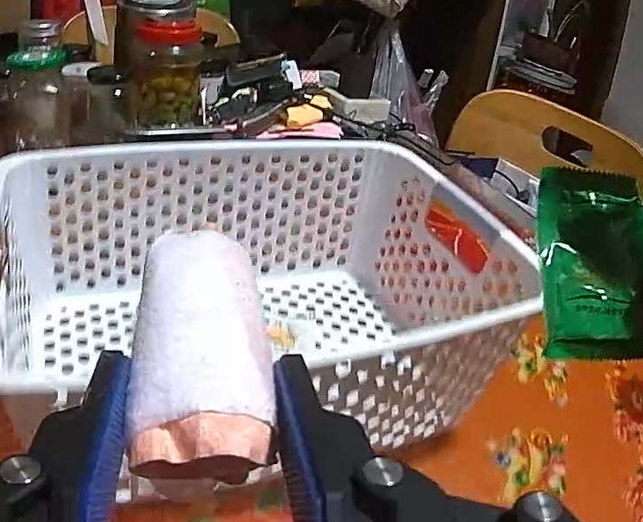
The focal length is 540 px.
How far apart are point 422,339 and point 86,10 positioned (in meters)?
1.020

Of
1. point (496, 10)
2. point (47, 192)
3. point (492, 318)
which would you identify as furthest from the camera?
point (496, 10)

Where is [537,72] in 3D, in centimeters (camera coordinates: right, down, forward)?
(97.7, -78.4, 213.3)

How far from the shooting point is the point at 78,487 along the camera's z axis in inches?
2.90

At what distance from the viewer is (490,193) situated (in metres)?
0.723

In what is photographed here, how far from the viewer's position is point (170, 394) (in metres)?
0.104

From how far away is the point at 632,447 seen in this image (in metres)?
0.366

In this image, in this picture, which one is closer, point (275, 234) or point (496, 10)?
point (275, 234)

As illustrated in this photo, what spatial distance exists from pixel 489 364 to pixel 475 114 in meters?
0.715

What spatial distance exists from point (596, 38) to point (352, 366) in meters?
3.370

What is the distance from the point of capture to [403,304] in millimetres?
422

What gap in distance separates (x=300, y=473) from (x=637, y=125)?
11.900 feet

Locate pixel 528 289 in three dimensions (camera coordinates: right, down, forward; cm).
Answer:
(12.5, 1.8, 30.8)

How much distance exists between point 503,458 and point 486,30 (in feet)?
7.388

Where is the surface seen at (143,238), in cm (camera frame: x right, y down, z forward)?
(-12.8, -1.6, 37.6)

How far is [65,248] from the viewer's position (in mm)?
349

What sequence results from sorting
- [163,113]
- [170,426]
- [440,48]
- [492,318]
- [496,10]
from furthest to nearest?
[496,10] > [440,48] > [163,113] > [492,318] > [170,426]

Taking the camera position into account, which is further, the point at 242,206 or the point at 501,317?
the point at 242,206

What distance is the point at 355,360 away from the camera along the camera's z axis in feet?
0.741

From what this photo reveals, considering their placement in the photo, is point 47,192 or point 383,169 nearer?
point 47,192

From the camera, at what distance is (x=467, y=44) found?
124.8 centimetres

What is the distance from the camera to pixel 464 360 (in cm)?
27.3

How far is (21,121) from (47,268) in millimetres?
203
